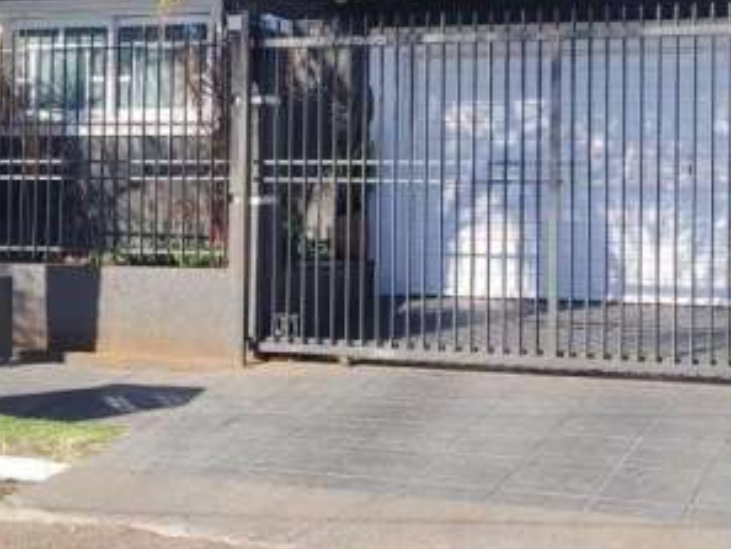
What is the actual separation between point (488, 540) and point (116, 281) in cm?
484

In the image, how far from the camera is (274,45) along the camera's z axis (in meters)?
10.7

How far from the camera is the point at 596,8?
12.6 metres

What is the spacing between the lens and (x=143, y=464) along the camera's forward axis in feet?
27.9

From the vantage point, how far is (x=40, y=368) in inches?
431

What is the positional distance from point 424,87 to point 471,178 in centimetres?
104

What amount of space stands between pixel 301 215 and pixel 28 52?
2929 mm

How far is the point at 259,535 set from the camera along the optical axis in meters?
7.28

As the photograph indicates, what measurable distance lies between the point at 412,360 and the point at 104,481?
2.79m

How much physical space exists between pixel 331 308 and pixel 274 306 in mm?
416

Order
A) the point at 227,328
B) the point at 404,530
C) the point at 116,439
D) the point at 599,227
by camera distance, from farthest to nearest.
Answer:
the point at 599,227 > the point at 227,328 > the point at 116,439 > the point at 404,530

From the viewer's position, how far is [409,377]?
10136 mm

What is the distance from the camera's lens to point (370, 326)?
11.6 m

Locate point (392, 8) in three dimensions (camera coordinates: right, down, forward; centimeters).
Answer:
(25, -241, 1329)

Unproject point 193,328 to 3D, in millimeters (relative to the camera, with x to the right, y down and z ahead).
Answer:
(-1260, 393, 10853)

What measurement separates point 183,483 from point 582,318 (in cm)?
445

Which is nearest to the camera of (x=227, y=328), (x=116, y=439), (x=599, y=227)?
(x=116, y=439)

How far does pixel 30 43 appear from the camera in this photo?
12736mm

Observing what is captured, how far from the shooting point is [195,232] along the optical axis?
11.3 m

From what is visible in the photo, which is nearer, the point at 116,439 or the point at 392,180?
the point at 116,439

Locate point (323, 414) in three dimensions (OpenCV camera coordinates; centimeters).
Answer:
(-26, 87, 931)

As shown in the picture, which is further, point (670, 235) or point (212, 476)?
point (670, 235)

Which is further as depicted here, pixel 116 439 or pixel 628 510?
pixel 116 439
